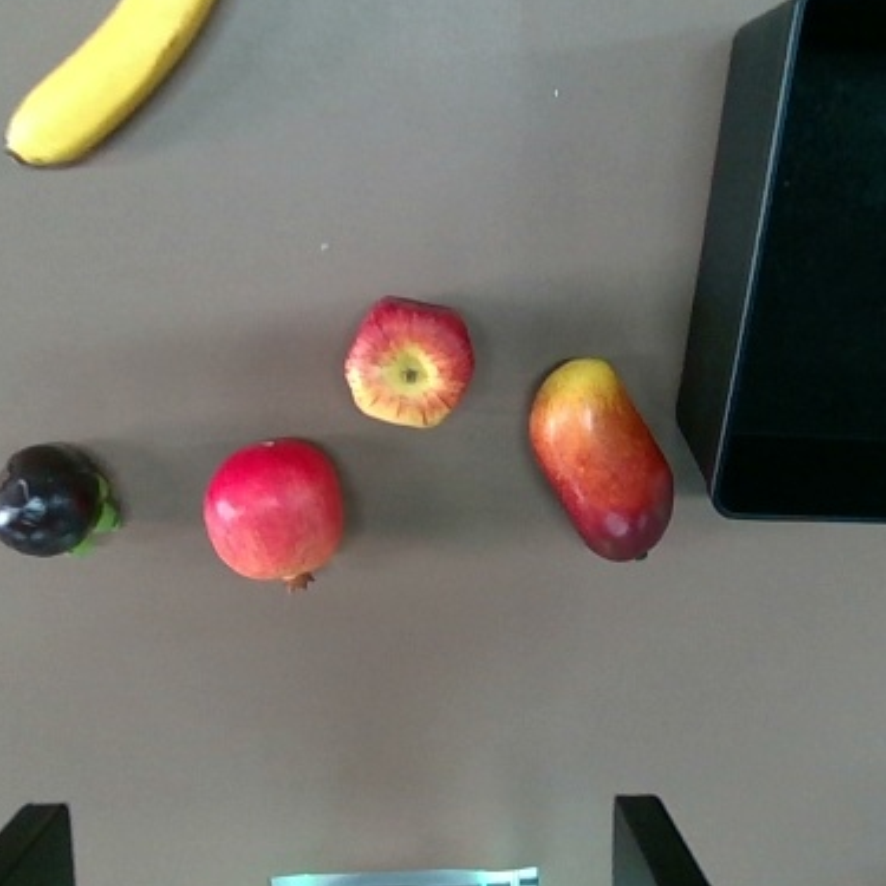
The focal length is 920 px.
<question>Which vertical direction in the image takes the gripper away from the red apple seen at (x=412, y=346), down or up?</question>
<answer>down</answer>
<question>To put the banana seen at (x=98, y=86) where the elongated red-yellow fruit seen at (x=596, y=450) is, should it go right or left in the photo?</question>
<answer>right</answer>
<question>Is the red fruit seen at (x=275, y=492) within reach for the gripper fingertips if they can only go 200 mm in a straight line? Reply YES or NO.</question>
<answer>NO</answer>
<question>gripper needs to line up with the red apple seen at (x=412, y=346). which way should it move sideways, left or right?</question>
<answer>right</answer>
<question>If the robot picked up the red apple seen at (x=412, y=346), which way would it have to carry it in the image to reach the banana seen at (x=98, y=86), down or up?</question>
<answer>up</answer>
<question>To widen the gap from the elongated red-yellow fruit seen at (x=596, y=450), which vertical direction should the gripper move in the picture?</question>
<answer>down</answer>
